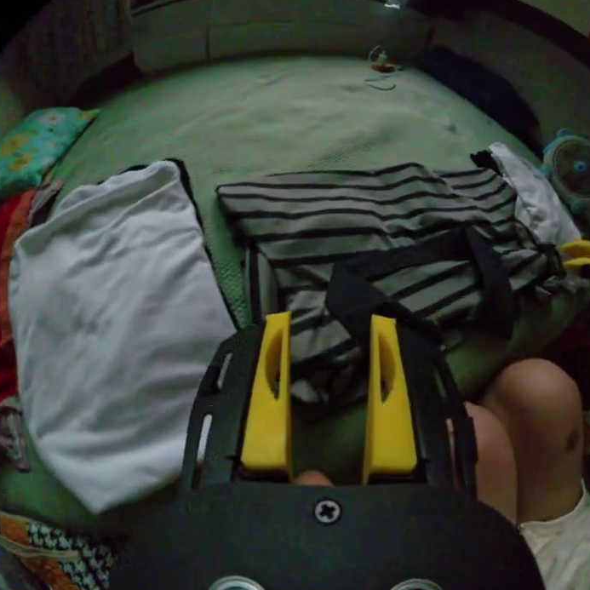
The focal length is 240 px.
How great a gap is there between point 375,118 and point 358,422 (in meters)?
0.723

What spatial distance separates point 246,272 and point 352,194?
0.221m

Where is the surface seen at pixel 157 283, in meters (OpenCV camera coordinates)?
(-0.151, -0.016, 0.242)

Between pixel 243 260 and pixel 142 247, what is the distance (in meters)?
0.135

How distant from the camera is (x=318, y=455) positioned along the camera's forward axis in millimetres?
247

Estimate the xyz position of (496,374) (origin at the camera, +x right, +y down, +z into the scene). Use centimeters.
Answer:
(32.7, 12.0, 28.1)

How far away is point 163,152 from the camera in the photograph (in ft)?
1.485

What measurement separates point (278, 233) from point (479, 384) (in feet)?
1.236

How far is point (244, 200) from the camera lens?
32.8cm

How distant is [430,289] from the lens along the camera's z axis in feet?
0.972

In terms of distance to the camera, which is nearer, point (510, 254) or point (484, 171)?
point (510, 254)

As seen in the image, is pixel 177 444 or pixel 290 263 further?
pixel 290 263

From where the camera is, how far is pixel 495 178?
387mm

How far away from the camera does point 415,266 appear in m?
0.311

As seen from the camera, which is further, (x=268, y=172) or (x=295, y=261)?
(x=268, y=172)

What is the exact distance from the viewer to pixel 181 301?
24.6 centimetres

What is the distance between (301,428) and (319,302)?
0.155m

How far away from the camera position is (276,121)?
1.663 feet

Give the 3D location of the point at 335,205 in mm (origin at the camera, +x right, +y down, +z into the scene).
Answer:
(60, -140, 356)

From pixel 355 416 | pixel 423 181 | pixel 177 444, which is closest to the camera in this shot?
pixel 177 444

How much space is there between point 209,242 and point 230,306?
0.354ft

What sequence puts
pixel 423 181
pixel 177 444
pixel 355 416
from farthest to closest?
pixel 423 181, pixel 355 416, pixel 177 444

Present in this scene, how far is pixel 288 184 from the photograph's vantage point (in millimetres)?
375
